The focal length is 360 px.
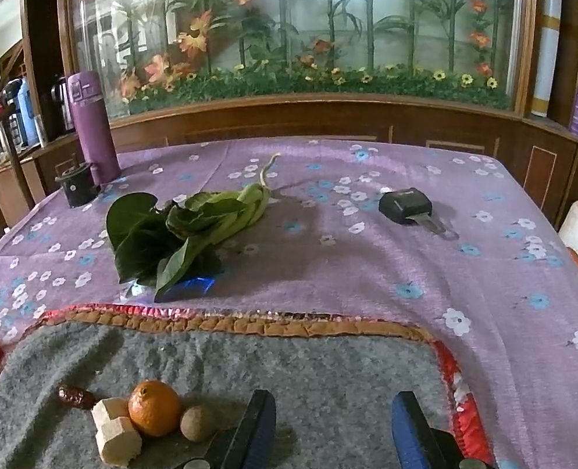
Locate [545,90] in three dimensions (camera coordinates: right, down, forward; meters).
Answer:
(1.030, -0.685, 1.147)

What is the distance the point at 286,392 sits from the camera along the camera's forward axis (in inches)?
8.43

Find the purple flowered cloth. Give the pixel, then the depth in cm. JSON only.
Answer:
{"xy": [380, 269], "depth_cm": 32.4}

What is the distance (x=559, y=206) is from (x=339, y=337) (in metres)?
1.341

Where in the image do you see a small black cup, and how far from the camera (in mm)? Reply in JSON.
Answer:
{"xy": [77, 186], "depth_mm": 537}

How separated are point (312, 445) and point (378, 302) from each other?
0.454 ft

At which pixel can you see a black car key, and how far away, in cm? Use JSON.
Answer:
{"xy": [406, 206], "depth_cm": 38.4}

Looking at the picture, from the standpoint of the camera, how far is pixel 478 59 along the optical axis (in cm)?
112.6

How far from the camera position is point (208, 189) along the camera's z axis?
0.518 m

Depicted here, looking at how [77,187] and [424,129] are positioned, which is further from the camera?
[424,129]

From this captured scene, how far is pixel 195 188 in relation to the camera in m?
0.530

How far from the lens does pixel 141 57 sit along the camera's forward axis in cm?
126.0

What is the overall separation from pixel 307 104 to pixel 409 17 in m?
0.525

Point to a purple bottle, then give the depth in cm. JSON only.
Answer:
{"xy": [92, 126], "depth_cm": 57.1}

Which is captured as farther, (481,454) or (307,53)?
(307,53)

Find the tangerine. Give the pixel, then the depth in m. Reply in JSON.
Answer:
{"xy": [154, 407], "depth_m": 0.181}

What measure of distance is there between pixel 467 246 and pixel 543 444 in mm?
227

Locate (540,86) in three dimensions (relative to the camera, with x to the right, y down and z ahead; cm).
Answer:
(99.7, -68.9, 113.8)

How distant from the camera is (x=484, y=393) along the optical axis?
0.197 meters

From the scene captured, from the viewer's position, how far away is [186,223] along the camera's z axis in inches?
11.83

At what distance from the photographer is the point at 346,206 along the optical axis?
1.429 ft

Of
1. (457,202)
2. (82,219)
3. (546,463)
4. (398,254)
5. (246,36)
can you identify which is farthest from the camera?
(246,36)
